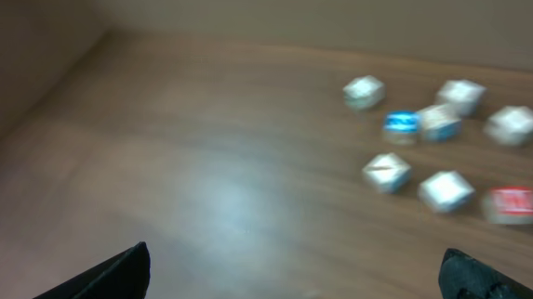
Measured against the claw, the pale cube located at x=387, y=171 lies right.
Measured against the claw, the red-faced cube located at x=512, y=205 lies right.
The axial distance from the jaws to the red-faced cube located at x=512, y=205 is 18 cm.
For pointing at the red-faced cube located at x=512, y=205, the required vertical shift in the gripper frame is down.
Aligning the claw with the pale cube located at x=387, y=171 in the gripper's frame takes 11 cm to the right and 10 cm down.
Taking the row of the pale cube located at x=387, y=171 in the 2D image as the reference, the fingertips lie below it.
